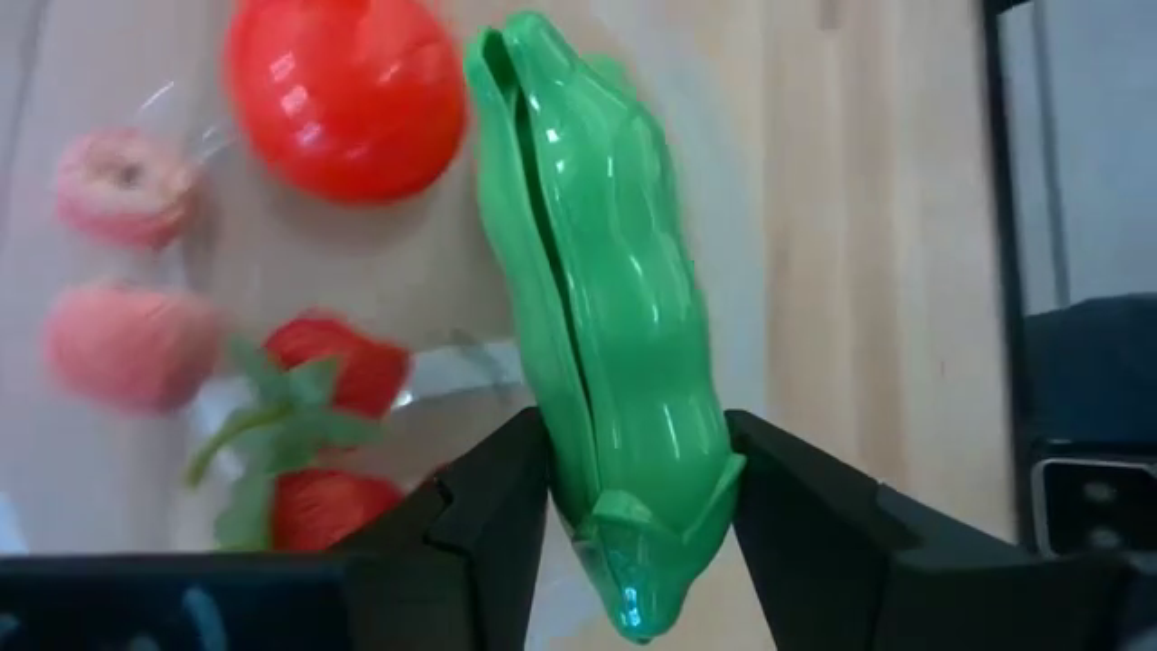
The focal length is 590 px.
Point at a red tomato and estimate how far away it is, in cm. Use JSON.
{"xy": [344, 91], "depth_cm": 13.7}
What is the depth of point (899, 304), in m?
0.284
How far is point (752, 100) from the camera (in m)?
0.270
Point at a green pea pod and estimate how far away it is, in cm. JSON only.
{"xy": [606, 344], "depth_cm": 9.2}
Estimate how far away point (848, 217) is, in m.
0.280
